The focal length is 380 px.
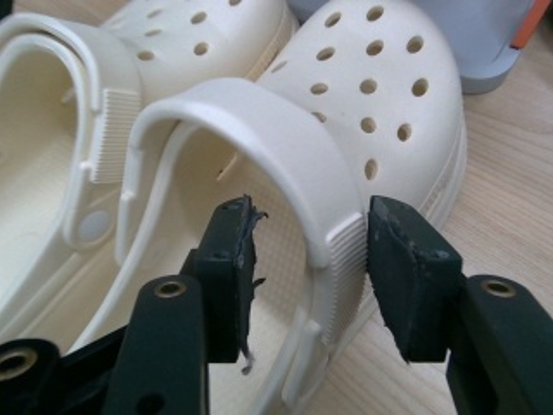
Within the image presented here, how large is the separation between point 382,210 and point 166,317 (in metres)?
0.055

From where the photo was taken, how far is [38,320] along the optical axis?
165mm

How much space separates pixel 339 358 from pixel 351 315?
0.073 meters

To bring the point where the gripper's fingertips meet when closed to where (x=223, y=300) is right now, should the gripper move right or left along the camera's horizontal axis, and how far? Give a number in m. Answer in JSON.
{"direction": "left", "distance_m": 0.021}

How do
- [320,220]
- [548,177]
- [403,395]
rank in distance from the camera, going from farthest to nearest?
[548,177] → [403,395] → [320,220]

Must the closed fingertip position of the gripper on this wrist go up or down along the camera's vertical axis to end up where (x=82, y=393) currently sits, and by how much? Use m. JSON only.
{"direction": "down", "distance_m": 0.024}

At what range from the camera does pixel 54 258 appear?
157mm

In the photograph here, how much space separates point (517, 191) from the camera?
19.1cm

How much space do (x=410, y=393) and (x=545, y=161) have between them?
13.8cm

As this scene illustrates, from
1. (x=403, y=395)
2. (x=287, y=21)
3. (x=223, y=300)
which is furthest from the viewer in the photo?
(x=287, y=21)

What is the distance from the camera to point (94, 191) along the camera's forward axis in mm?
150

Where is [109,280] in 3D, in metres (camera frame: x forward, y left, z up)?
(0.185, 0.082, -0.036)

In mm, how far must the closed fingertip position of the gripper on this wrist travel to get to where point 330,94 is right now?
63

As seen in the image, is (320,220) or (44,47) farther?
(44,47)

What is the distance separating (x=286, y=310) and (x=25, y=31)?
0.163 metres

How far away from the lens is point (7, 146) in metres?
0.183

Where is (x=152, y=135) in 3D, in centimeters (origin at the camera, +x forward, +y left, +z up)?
(12.7, 4.2, 2.4)

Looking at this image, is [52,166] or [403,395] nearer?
[403,395]

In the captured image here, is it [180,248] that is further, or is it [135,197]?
[180,248]

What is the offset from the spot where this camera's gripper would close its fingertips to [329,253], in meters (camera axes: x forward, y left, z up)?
(-0.011, -0.004, -0.006)

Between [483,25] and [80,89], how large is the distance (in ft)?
0.734

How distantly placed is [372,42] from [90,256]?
0.515ft

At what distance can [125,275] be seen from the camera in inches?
5.77

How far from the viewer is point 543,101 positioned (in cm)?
20.9

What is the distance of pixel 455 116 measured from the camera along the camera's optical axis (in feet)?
0.518

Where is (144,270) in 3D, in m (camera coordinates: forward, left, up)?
(0.151, 0.053, -0.025)

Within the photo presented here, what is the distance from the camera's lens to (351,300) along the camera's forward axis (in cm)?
9.7
